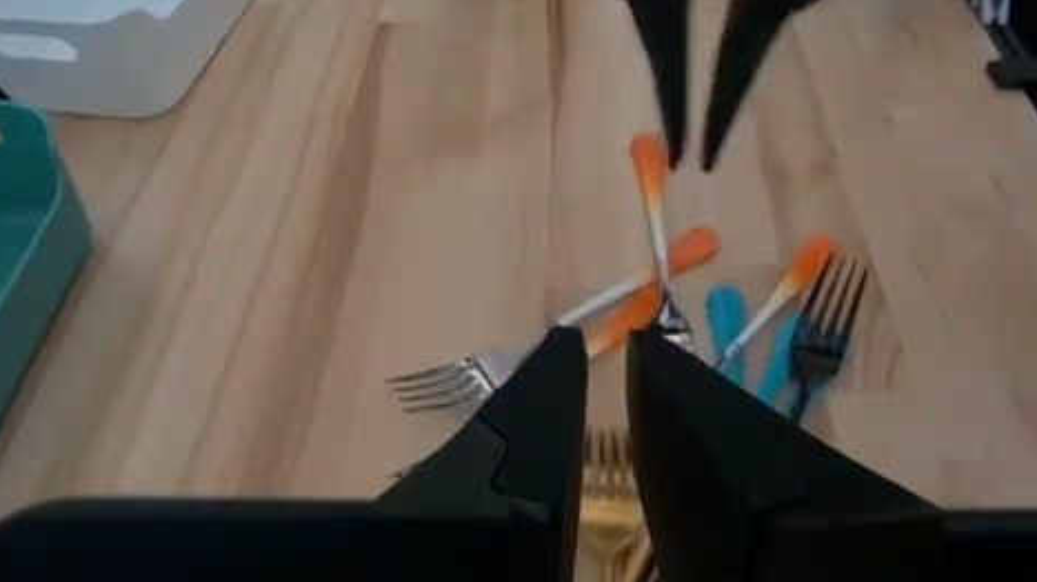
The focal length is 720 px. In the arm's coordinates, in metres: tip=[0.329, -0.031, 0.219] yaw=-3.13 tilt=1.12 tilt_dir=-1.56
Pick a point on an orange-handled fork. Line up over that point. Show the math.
Orange-handled fork: pixel (458, 383)
Spot straight below the gripper: below the picture
Offset right in the picture ≈ -0.055 m
Offset up in the picture ≈ 0.139 m
Picture right, in the arm's axes = (cos(yaw), sin(yaw)) = (cos(-3.13), sin(-3.13)) = (-1.000, -0.012)
Picture up, in the arm's axes = (-sin(yaw), cos(yaw)) = (0.012, -1.000)
Move = offset right × picture right + offset up × picture up = -0.055 × (-1.000, -0.012) + 0.139 × (0.012, -1.000) = (0.057, -0.138) m
Target = tip + move = (0.329, -0.031) + (0.057, -0.138) = (0.386, -0.169) m
Length of the move = √(0.057² + (-0.138)²) = 0.149 m
Already lined up (within 0.02 m)? 0.149 ≥ 0.02, so no
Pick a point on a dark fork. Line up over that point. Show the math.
Dark fork: pixel (833, 303)
Spot straight below the gripper: below the picture
Offset right in the picture ≈ 0.144 m
Offset up in the picture ≈ 0.185 m
Picture right, in the arm's axes = (cos(yaw), sin(yaw)) = (cos(-3.13), sin(-3.13)) = (-1.000, -0.012)
Picture up, in the arm's axes = (-sin(yaw), cos(yaw)) = (0.012, -1.000)
Move = offset right × picture right + offset up × picture up = 0.144 × (-1.000, -0.012) + 0.185 × (0.012, -1.000) = (-0.142, -0.187) m
Target = tip + move = (0.329, -0.031) + (-0.142, -0.187) = (0.187, -0.218) m
Length of the move = √((-0.142)² + (-0.187)²) = 0.235 m
Already lined up (within 0.02 m)? 0.235 ≥ 0.02, so no
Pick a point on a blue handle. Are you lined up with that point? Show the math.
Blue handle: pixel (725, 300)
Spot straight below the gripper: below the picture
Offset right in the picture ≈ 0.085 m
Offset up in the picture ≈ 0.187 m
Picture right, in the arm's axes = (cos(yaw), sin(yaw)) = (cos(-3.13), sin(-3.13)) = (-1.000, -0.012)
Picture up, in the arm's axes = (-sin(yaw), cos(yaw)) = (0.012, -1.000)
Move = offset right × picture right + offset up × picture up = 0.085 × (-1.000, -0.012) + 0.187 × (0.012, -1.000) = (-0.083, -0.188) m
Target = tip + move = (0.329, -0.031) + (-0.083, -0.188) = (0.246, -0.219) m
Length of the move = √((-0.083)² + (-0.188)²) = 0.206 m
Lined up (within 0.02 m)? 0.206 ≥ 0.02, so no
